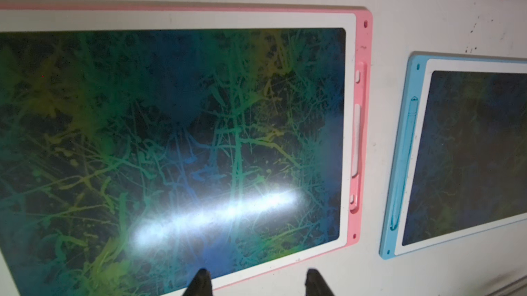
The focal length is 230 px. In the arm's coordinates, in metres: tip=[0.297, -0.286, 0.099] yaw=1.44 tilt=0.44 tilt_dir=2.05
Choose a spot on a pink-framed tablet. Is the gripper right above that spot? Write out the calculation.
Pink-framed tablet: pixel (148, 141)
Going straight down, the gripper lands at: (218, 199)
Offset right in the image ≈ -0.042 m
Offset up in the image ≈ 0.044 m
Image right, in the arm's axes = (cos(yaw), sin(yaw)) = (cos(1.44), sin(1.44)) = (0.130, 0.991)
Image up, in the arm's axes = (-sin(yaw), cos(yaw)) = (-0.991, 0.130)
Move = offset right × image right + offset up × image up = -0.042 × (0.130, 0.991) + 0.044 × (-0.991, 0.130) = (-0.049, -0.036) m
Target = tip + move = (0.297, -0.286) + (-0.049, -0.036) = (0.248, -0.322) m
Length of the move = √((-0.049)² + (-0.036)²) = 0.061 m
Lined up (within 0.02 m)? 0.061 ≥ 0.02, so no
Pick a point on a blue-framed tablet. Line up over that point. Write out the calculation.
Blue-framed tablet: pixel (486, 112)
Going straight down, the gripper lands at: (218, 199)
Offset right in the image ≈ 0.281 m
Offset up in the image ≈ 0.051 m
Image right, in the arm's axes = (cos(yaw), sin(yaw)) = (cos(1.44), sin(1.44)) = (0.130, 0.991)
Image up, in the arm's axes = (-sin(yaw), cos(yaw)) = (-0.991, 0.130)
Move = offset right × image right + offset up × image up = 0.281 × (0.130, 0.991) + 0.051 × (-0.991, 0.130) = (-0.014, 0.285) m
Target = tip + move = (0.297, -0.286) + (-0.014, 0.285) = (0.283, -0.001) m
Length of the move = √((-0.014)² + 0.285²) = 0.285 m
Lined up before moving (within 0.02 m)? 0.285 ≥ 0.02, so no
